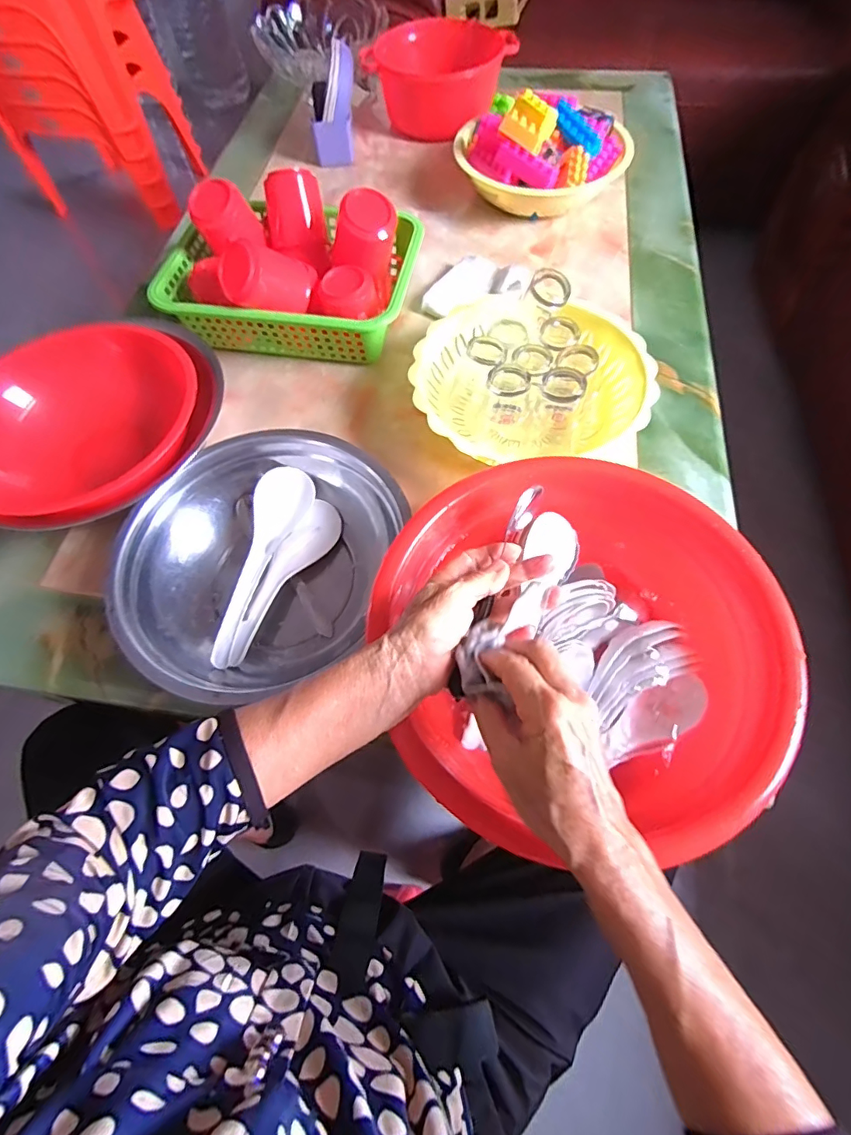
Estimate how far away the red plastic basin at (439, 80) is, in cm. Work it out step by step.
Opposite edges: (360, 53), (516, 53)
True size ~ 27.6 cm
Apparent size = 516 - 360 = 156 px
Focal length ~ 490 px
Distance = focal length * true size / apparent size = 490 * 27.6 / 156 = 86.7 cm
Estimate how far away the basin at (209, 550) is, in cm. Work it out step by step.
Opposite edges: (120, 531), (402, 529)
True size ~ 26.8 cm
Apparent size = sqrt((402 - 120)**2 + (531 - 529)**2) = 282 px
Distance = focal length * true size / apparent size = 490 * 26.8 / 282 = 46.6 cm
